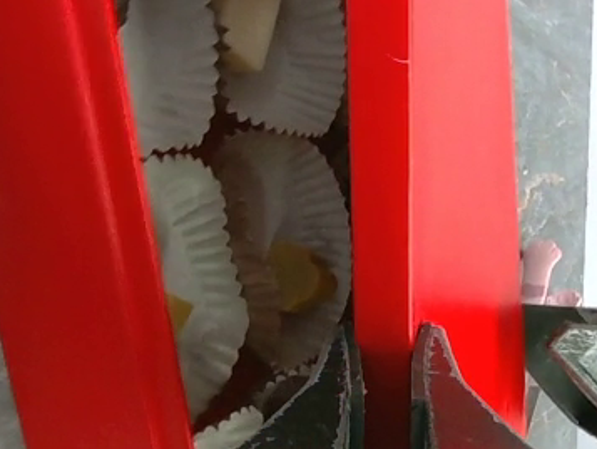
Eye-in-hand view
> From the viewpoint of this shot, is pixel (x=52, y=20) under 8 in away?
yes
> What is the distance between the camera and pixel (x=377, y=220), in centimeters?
Looks like 11.6 cm.
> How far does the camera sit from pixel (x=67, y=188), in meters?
Around 0.149 m.
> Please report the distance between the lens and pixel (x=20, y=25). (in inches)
Approximately 5.8 in.
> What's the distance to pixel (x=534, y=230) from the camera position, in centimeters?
Approximately 51.2 cm.
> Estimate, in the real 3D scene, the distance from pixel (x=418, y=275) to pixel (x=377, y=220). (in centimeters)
They're about 1.5 cm apart.
